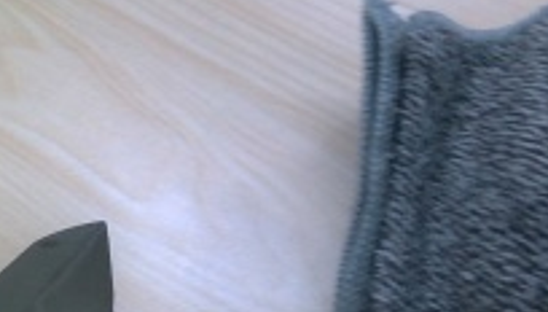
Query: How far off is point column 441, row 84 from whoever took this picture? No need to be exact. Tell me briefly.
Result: Estimated at 151 mm.
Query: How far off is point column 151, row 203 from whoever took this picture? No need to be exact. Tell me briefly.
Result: Estimated at 188 mm.
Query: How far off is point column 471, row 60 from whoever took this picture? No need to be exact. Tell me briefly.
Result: Estimated at 155 mm.
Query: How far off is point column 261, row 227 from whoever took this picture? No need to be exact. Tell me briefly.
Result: Estimated at 180 mm.
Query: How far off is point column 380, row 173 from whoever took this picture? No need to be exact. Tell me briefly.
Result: Estimated at 144 mm.
